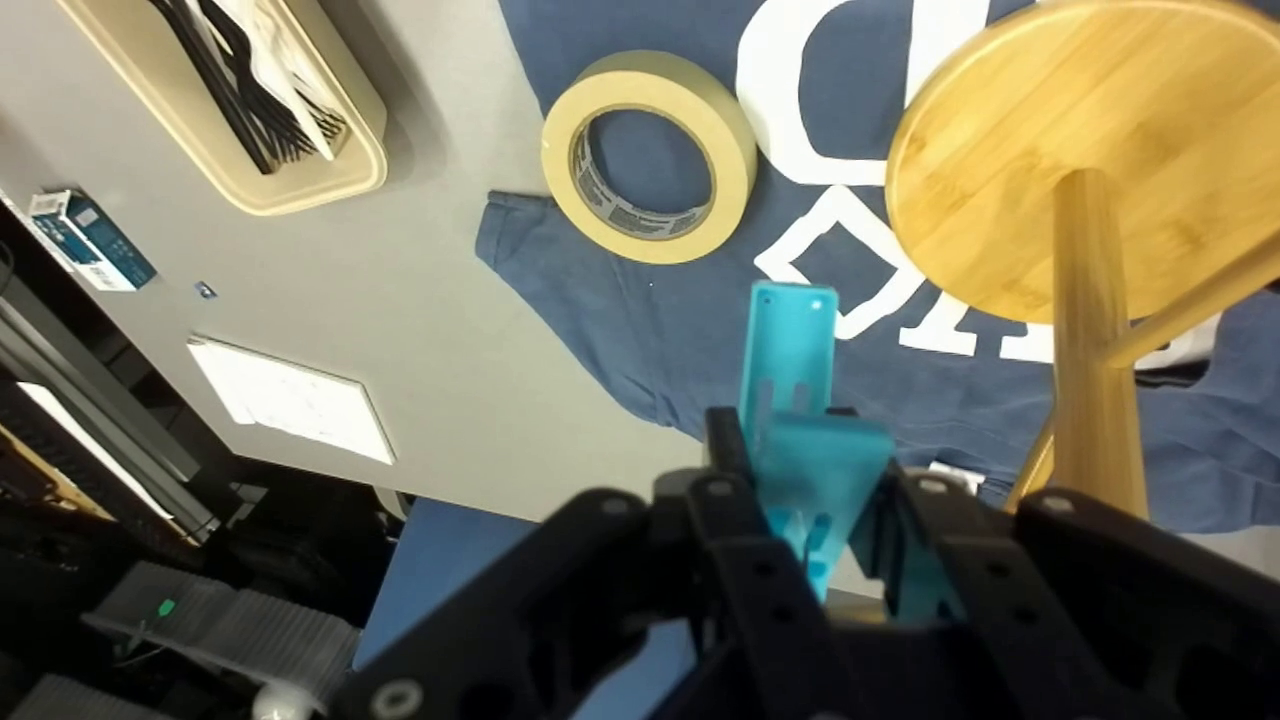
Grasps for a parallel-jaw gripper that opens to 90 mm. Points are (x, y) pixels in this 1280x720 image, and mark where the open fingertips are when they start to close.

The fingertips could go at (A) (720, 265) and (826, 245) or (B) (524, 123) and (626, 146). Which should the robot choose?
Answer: B

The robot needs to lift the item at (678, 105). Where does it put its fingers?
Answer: [[691, 183], [753, 229]]

